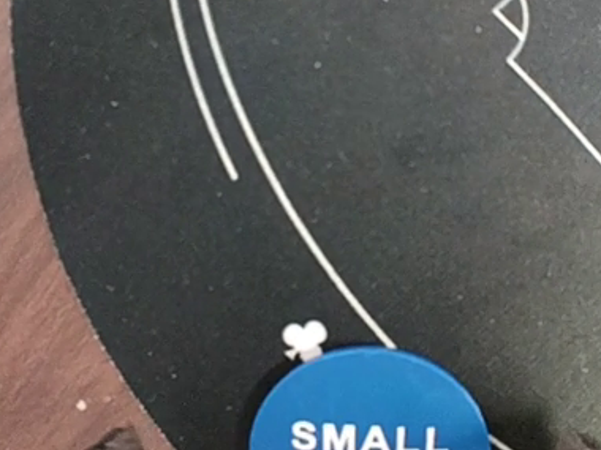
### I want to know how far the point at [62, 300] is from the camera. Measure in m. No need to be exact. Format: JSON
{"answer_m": 0.12}

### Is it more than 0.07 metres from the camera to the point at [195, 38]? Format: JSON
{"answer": true}

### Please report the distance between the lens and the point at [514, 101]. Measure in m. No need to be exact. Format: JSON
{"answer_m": 0.10}

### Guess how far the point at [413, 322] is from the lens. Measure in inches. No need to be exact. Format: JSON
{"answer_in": 4}

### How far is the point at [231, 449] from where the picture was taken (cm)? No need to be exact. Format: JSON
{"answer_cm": 11}

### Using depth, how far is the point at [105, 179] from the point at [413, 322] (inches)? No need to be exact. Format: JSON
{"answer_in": 3}

